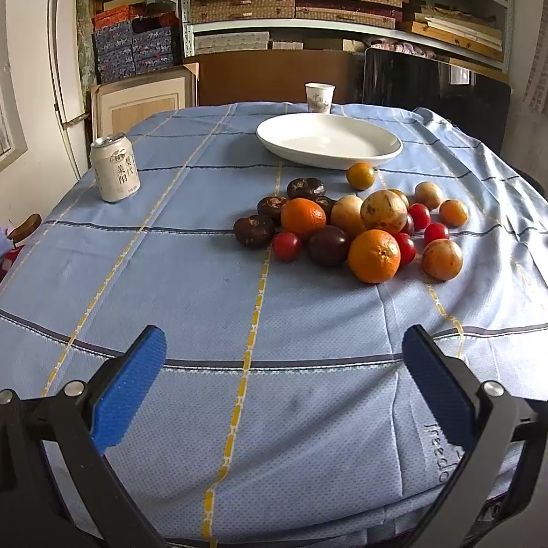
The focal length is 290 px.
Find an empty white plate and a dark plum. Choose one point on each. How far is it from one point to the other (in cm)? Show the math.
Empty white plate: at (330, 139), depth ≈ 53.0 cm
Dark plum: at (328, 244), depth ≈ 25.7 cm
Gap across the image ≈ 21.6 cm
Depth gap = 53.0 − 25.7 = 27.3 cm
Distance = √(gap across the image² + depth gap²) = √(21.6² + 27.3²) = 34.8 cm
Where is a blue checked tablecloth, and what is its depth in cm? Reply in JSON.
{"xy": [204, 296], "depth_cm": 23.8}
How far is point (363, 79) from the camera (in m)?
1.25
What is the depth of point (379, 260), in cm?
23.1
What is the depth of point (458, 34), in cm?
103.9
